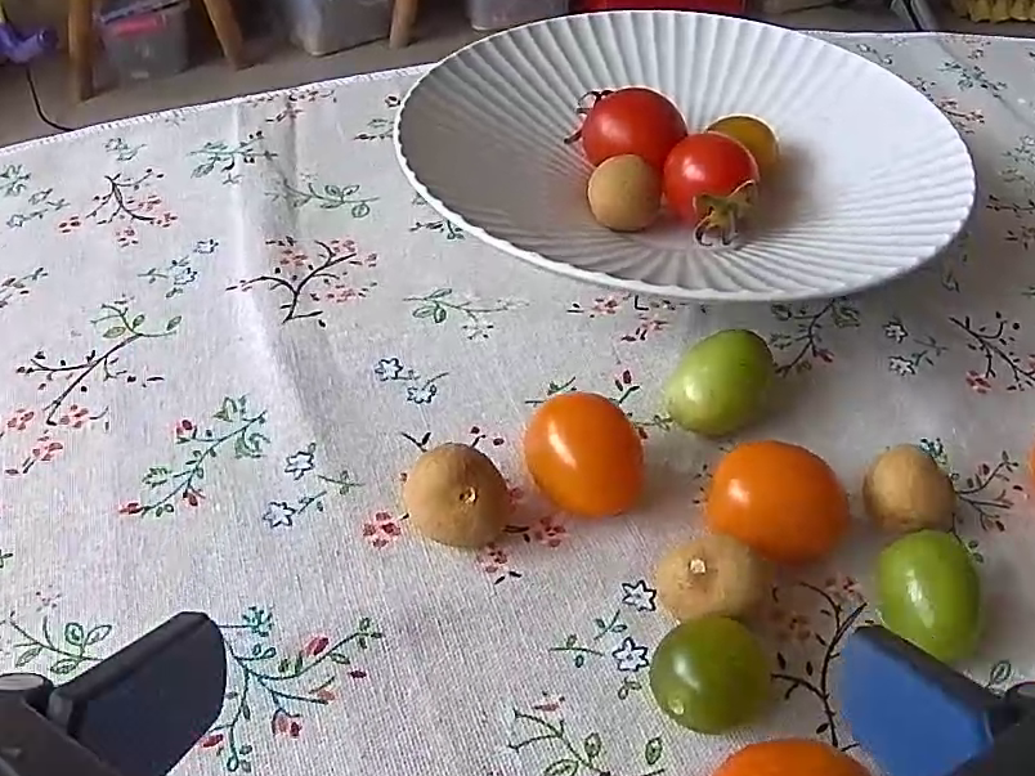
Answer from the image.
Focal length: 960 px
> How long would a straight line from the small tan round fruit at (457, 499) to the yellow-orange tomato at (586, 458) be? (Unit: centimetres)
3 cm
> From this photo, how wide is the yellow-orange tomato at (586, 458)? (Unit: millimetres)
30 mm
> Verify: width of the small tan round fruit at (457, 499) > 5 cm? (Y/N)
N
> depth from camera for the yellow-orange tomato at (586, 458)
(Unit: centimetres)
24 cm
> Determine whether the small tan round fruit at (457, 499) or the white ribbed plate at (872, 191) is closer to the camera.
the small tan round fruit
